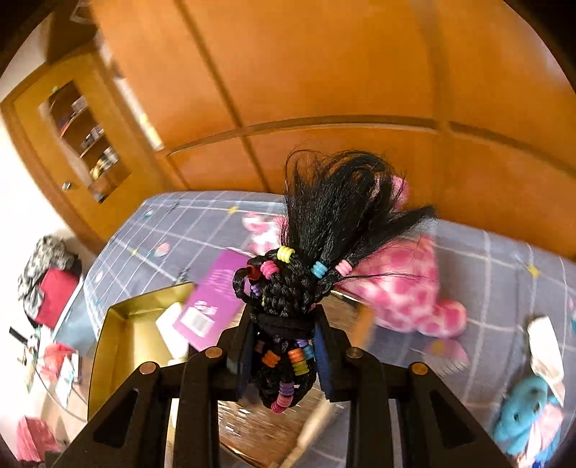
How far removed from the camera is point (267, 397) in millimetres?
98

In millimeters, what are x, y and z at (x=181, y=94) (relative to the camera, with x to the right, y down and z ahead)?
(-260, -401, 415)

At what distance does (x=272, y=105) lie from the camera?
353 millimetres

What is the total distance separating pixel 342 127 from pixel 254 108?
7.27 inches

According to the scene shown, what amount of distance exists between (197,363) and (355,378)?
0.06 metres

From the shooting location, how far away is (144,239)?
2.072 ft

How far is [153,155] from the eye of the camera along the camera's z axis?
5.349 feet

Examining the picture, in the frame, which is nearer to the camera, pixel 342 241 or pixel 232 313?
pixel 342 241

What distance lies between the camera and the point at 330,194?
0.11 m

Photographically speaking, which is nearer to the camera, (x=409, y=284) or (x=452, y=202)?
(x=409, y=284)

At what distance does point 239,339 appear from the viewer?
0.09m

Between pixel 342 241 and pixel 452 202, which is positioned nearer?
pixel 342 241

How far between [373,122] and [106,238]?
2044mm

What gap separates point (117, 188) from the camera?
144.5 cm

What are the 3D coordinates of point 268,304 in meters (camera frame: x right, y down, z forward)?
(-0.007, 0.025, 0.105)

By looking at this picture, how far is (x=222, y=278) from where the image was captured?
245mm

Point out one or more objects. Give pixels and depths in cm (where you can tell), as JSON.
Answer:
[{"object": "tin", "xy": [122, 324], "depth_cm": 38.8}, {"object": "blue plush", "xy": [522, 421]}, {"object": "packet", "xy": [212, 299], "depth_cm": 23.2}, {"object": "pink plush", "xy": [407, 284], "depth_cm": 17.7}]

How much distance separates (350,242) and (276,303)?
1.85 inches
